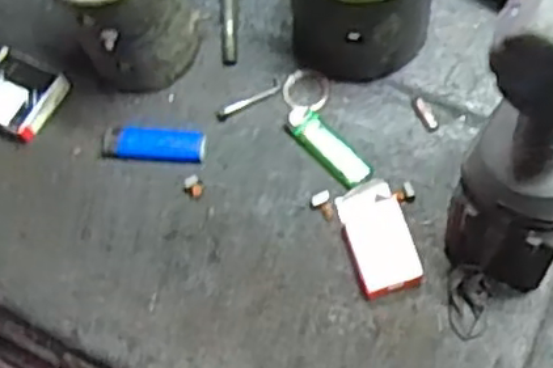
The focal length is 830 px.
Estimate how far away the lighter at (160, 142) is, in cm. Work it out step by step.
Opposite edges: (105, 142), (205, 147)
True span ~ 7.9 cm
Span in pixels = sqrt((205 - 105)**2 + (147 - 142)**2) = 100 px
Distance from the camera = focal length * true span / span in pixels = 830 * 7.9 / 100 = 65.6 cm
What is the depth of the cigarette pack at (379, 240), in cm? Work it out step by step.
Opposite edges: (361, 186), (397, 291)
True span ~ 8.1 cm
Span in pixels = sqrt((397 - 361)**2 + (291 - 186)**2) = 111 px
Distance from the camera = focal length * true span / span in pixels = 830 * 8.1 / 111 = 60.6 cm
